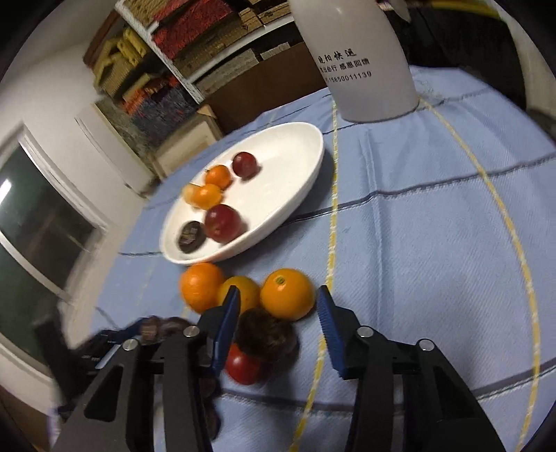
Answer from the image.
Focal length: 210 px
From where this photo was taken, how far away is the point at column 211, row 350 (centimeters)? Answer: 7.1cm.
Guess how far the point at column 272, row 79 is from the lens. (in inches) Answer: 33.6in.
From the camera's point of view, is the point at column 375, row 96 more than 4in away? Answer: Yes.
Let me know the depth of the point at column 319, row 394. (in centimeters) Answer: 10.3cm.
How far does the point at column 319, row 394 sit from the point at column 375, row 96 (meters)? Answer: 0.322m.
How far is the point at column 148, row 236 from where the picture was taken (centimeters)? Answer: 42.5cm.
